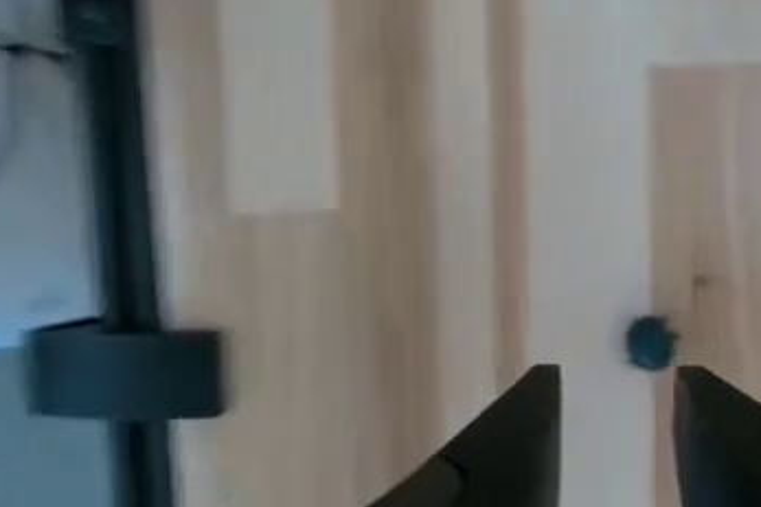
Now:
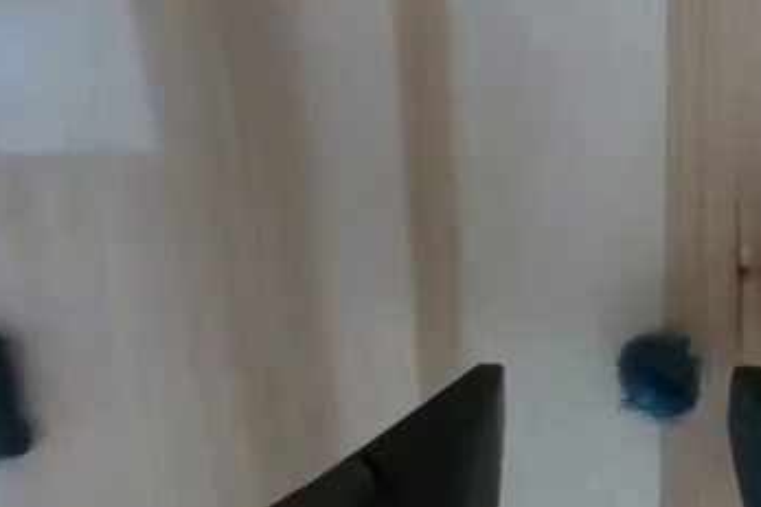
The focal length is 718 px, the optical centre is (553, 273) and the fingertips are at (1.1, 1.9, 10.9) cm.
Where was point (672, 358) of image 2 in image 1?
[656, 333]
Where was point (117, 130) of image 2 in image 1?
[315, 199]
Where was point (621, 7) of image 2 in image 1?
[623, 134]
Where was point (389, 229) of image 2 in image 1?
[481, 259]
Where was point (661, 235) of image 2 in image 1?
[647, 261]
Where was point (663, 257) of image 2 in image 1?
[649, 273]
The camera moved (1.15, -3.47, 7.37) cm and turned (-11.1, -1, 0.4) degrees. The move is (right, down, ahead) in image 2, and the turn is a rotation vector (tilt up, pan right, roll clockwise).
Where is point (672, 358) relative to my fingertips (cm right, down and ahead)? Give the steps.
In image 1: (656, 333)
Lens distortion: small
With the camera's turn undone = (656, 333) rotated by (11.1, 1, -0.4) degrees = (669, 193)
Shift in y = 193 - 358 = -165 px
Pixels from centre = 193 - 273 = -80 px
Depth = (focal length * move down - pixels from centre * move ahead) / shift = (718 * (-3.47) - (-80) * 7.37) / (-165) = (-2491.46 - (-589.6)) / (-165) = -1901.86 / (-165) = 11.5 cm
Right of the camera = (x - centre x) * depth / focal length = (672 - 553) * 11.5 / 718 = 1.9 cm
Down from the camera = (y - centre y) * depth / focal length = (358 - 273) * 11.5 / 718 = 1.4 cm
Offset = (right, down, depth) - fingertips = (1.9, 1.4, 11.5) - (1.1, 1.9, 10.9) = (0.8, -0.5, 0.6) cm
Between the fingers? maybe
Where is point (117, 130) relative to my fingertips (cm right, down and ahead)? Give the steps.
In image 1: (315, 199)
Lens distortion: small
With the camera's turn undone = (315, 199) rotated by (11.1, 1, -0.4) degrees = (319, 56)
Shift in x = 319 - 117 = 202 px
Pixels from centre = 319 - 553 = -234 px
Depth = (focal length * move right - pixels from centre * move ahead) / shift = (718 * 1.15 - (-234) * 7.37) / 202 = (825.7 - (-1724.58)) / 202 = 2550.28 / 202 = 12.6 cm
Right of the camera = (x - centre x) * depth / focal length = (117 - 553) * 12.6 / 718 = -7.7 cm
Down from the camera = (y - centre y) * depth / focal length = (130 - 273) * 12.6 / 718 = -2.5 cm
Offset = (right, down, depth) - fingertips = (-7.7, -2.5, 12.6) - (1.1, 1.9, 10.9) = (-8.8, -4.4, 1.7) cm
Between the fingers? no
